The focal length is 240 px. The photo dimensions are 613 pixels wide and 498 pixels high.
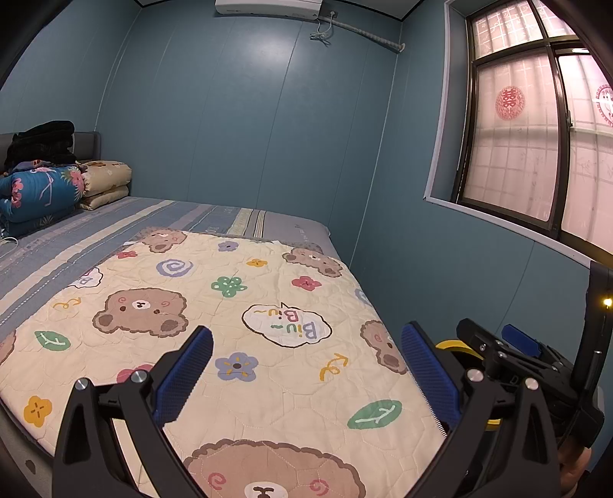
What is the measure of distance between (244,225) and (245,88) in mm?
1161

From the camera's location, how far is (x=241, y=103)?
58.73 inches

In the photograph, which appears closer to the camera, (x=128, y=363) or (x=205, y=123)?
(x=128, y=363)

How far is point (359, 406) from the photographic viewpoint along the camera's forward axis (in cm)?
32.3

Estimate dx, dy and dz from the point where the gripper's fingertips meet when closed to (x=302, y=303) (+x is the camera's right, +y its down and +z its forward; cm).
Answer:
(-1.1, 7.6, 47.0)

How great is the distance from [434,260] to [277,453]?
959mm

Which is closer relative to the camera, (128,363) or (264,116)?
(128,363)

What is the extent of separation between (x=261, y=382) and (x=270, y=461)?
15.0 centimetres

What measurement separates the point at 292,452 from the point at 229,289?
0.442 metres

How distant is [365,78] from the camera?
4.800 ft

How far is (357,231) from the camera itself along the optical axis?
6.387 feet

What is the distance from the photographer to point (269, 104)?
4.976 ft

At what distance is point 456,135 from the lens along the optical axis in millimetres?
932

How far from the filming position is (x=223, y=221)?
136.1 cm

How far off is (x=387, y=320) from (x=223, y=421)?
45.45 inches

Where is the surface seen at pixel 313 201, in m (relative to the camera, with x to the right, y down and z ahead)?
(0.058, -0.469, 1.833)

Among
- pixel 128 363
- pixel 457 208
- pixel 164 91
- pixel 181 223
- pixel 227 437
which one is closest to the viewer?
pixel 227 437

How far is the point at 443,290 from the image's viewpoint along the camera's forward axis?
834 mm

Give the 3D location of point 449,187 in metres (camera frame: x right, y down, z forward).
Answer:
(0.755, -0.382, 1.034)

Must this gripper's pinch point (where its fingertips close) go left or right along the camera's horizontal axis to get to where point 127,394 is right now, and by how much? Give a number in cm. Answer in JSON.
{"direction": "left", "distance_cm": 5.4}

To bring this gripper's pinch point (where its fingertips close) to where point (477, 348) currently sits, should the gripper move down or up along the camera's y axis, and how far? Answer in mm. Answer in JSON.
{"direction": "down", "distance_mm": 33}

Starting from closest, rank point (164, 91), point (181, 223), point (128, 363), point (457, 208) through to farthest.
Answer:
point (128, 363) → point (457, 208) → point (181, 223) → point (164, 91)

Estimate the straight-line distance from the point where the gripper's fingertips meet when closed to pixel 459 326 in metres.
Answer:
0.135

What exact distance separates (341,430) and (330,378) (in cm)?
10.9

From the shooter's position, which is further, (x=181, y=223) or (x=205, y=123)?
(x=205, y=123)

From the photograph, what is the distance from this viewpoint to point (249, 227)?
4.286 ft

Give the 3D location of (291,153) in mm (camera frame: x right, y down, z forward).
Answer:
(-118, -823, 1681)
